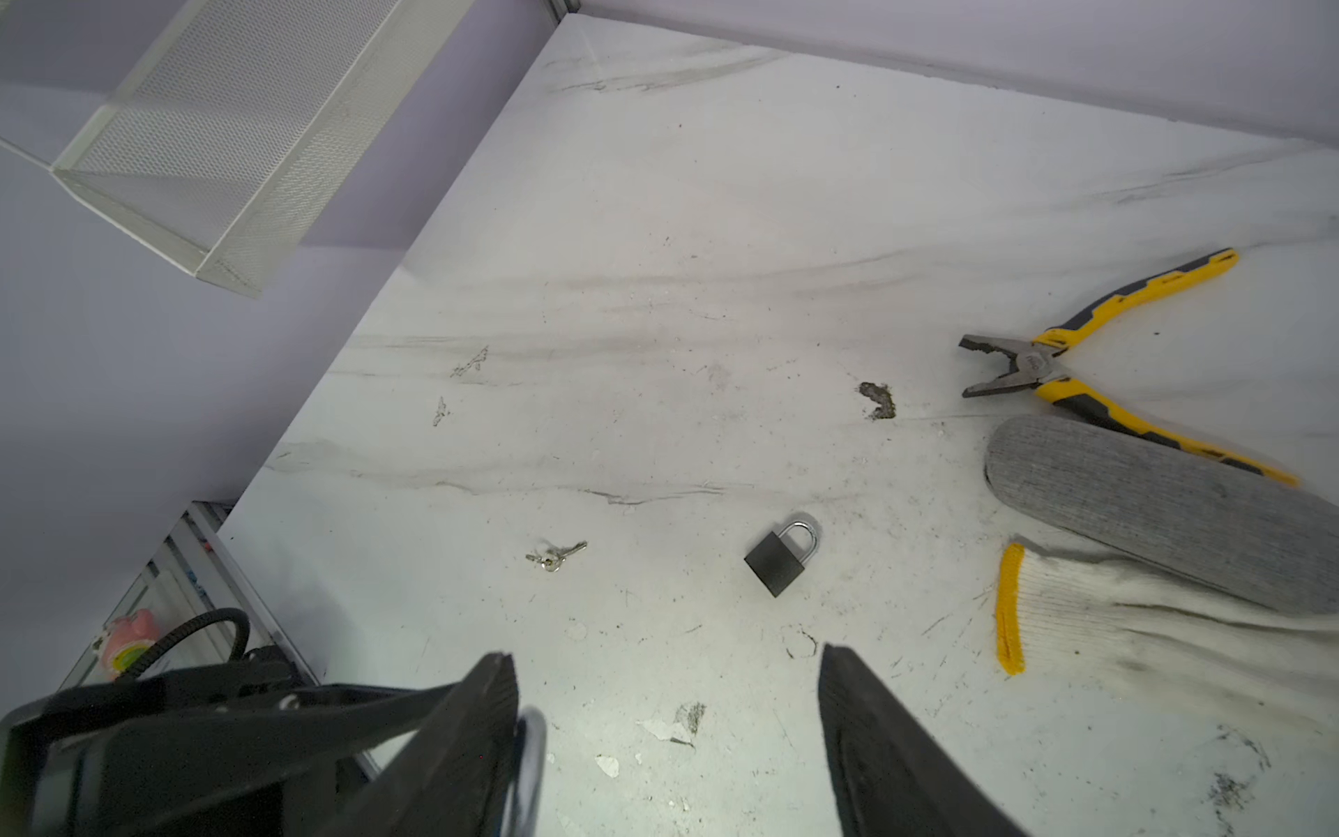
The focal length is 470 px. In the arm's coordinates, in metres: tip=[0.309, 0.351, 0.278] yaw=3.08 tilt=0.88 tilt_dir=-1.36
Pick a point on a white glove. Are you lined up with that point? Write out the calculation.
White glove: at (1160, 623)
Going straight down, the gripper lands at: (772, 621)
Gap right in the picture: about 0.207 m
Gap up in the picture: about 0.000 m
Picture right, in the arm's axes = (cos(yaw), sin(yaw)) = (cos(3.08), sin(3.08)) = (-0.998, 0.062)
Picture up, in the arm's axes = (-sin(yaw), cos(yaw)) = (-0.062, -0.998)
Move = gap right * picture right + gap up * picture up = 0.207 * (-0.998, 0.062) + 0.000 * (-0.062, -0.998) = (-0.207, 0.013) m
New position = tip + move = (0.309, 0.351) + (-0.207, 0.013) = (0.102, 0.364) m
Length of the move = sqrt((-0.207)^2 + 0.013^2) = 0.207 m
Lined up (within 0.02 m)? 0.207 >= 0.02, so no
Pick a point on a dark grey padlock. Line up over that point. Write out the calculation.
Dark grey padlock: at (782, 556)
Going straight down, the gripper lands at: (772, 621)
Gap right in the picture: about 0.012 m
Gap up in the picture: about 0.039 m
Picture right, in the arm's axes = (cos(yaw), sin(yaw)) = (cos(3.08), sin(3.08)) = (-0.998, 0.062)
Picture up, in the arm's axes = (-sin(yaw), cos(yaw)) = (-0.062, -0.998)
Move = gap right * picture right + gap up * picture up = 0.012 * (-0.998, 0.062) + 0.039 * (-0.062, -0.998) = (-0.014, -0.038) m
New position = tip + move = (0.309, 0.351) + (-0.014, -0.038) = (0.295, 0.313) m
Length of the move = sqrt((-0.014)^2 + (-0.038)^2) = 0.040 m
Lined up already (within 0.02 m)? 0.040 >= 0.02, so no
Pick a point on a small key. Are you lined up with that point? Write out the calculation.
Small key: at (556, 556)
Going straight down, the gripper lands at: (772, 621)
Gap right in the picture: about -0.168 m
Gap up in the picture: about 0.045 m
Picture right, in the arm's axes = (cos(yaw), sin(yaw)) = (cos(3.08), sin(3.08)) = (-0.998, 0.062)
Picture up, in the arm's axes = (-sin(yaw), cos(yaw)) = (-0.062, -0.998)
Move = gap right * picture right + gap up * picture up = -0.168 * (-0.998, 0.062) + 0.045 * (-0.062, -0.998) = (0.165, -0.055) m
New position = tip + move = (0.309, 0.351) + (0.165, -0.055) = (0.474, 0.296) m
Length of the move = sqrt(0.165^2 + (-0.055)^2) = 0.174 m
Lined up (within 0.02 m)? 0.174 >= 0.02, so no
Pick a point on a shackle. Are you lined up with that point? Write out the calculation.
Shackle: at (532, 754)
Going straight down, the gripper lands at: (772, 621)
Gap right in the picture: about -0.180 m
Gap up in the picture: about -0.084 m
Picture right, in the arm's axes = (cos(yaw), sin(yaw)) = (cos(3.08), sin(3.08)) = (-0.998, 0.062)
Picture up, in the arm's axes = (-sin(yaw), cos(yaw)) = (-0.062, -0.998)
Move = gap right * picture right + gap up * picture up = -0.180 * (-0.998, 0.062) + (-0.084) * (-0.062, -0.998) = (0.185, 0.073) m
New position = tip + move = (0.309, 0.351) + (0.185, 0.073) = (0.494, 0.424) m
Length of the move = sqrt(0.185^2 + 0.073^2) = 0.199 m
Lined up (within 0.02 m)? 0.199 >= 0.02, so no
